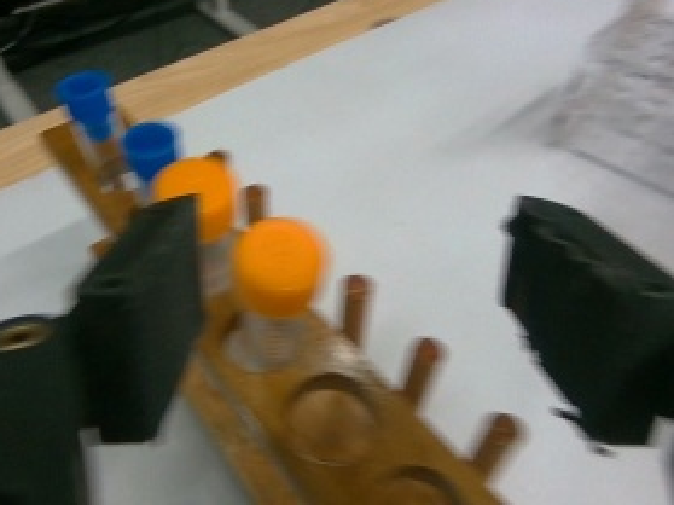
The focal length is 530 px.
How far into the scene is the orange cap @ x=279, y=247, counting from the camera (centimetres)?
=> 11.6
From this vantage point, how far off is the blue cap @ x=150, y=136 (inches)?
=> 5.9
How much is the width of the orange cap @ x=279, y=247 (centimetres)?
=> 1.9
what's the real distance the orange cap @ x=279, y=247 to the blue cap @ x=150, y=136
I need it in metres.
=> 0.060
